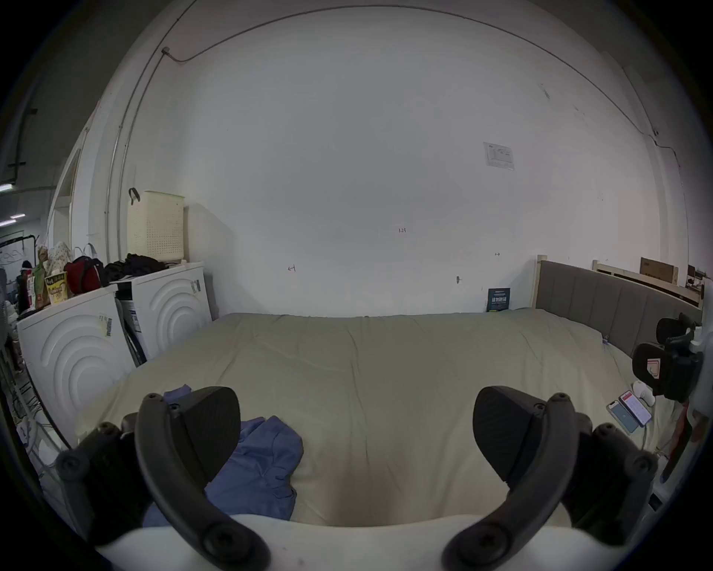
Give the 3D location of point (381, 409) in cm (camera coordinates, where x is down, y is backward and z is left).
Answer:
(30.3, -46.4, -6.0)

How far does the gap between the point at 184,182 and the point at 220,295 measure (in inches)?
36.97

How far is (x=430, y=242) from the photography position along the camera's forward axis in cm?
112.3

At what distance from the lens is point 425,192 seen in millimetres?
1068

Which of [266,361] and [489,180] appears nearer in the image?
[266,361]

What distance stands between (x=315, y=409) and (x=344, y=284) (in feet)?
2.63

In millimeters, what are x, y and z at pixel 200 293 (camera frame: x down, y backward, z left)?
(44, -1086, 973)

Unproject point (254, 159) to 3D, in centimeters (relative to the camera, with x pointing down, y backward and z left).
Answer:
(-80.2, -107.8, 64.5)

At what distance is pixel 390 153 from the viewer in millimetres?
1034

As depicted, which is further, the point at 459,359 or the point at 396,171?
the point at 396,171

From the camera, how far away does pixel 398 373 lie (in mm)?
609

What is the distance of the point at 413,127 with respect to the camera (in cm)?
98.6

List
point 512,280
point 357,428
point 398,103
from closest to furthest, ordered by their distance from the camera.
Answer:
point 357,428 → point 398,103 → point 512,280

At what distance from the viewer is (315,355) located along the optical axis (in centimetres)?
72.2

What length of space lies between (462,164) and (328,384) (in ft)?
4.28

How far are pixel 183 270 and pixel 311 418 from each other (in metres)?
1.09

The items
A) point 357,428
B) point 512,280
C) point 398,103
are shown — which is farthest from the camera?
point 512,280

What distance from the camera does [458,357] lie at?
0.66 m

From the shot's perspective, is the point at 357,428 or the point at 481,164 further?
the point at 481,164

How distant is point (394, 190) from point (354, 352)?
2.839ft

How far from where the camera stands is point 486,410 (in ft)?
0.23

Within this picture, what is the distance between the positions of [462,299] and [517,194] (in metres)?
0.78

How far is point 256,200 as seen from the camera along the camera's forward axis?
3.721 ft
